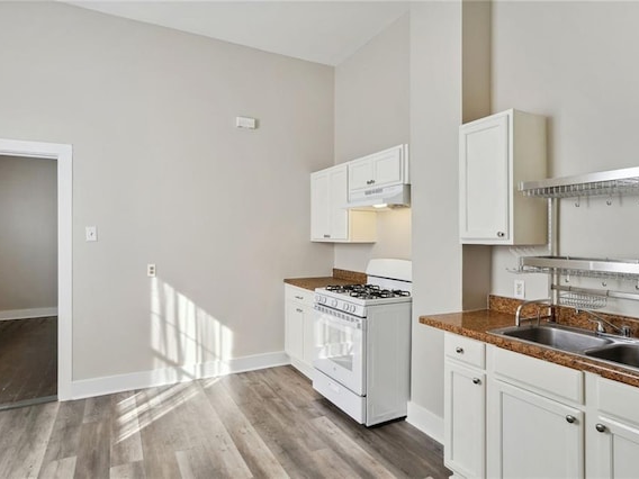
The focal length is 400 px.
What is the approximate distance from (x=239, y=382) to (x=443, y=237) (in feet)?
7.84

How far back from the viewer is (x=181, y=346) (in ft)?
12.7

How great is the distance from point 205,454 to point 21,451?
1203 millimetres

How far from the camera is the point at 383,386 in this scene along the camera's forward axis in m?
2.95

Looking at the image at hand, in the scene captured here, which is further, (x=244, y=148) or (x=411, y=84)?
(x=244, y=148)

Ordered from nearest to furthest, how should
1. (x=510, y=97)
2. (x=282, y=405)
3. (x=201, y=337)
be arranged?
(x=510, y=97), (x=282, y=405), (x=201, y=337)

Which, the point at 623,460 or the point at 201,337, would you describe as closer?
the point at 623,460

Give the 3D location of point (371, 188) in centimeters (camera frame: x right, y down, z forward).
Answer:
(45, -44, 347)

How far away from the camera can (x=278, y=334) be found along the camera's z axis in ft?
14.3

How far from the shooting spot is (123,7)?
3469 millimetres

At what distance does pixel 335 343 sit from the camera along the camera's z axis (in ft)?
10.5

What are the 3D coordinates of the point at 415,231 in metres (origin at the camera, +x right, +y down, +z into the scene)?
(0.72, -0.06, 3.03)

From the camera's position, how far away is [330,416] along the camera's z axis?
3.13 meters

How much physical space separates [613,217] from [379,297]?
5.00ft

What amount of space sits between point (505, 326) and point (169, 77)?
11.7 feet

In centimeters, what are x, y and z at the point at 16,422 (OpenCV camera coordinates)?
(-227, 137, 300)

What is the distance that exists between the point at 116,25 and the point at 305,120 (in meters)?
1.98

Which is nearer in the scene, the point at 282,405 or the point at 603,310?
the point at 603,310

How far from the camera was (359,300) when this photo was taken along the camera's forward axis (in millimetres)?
2917

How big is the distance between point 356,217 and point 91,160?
2.41 meters

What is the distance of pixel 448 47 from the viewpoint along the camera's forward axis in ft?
8.92

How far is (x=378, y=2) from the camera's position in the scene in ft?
11.1

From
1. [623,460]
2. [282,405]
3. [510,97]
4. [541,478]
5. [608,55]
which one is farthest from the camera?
[282,405]
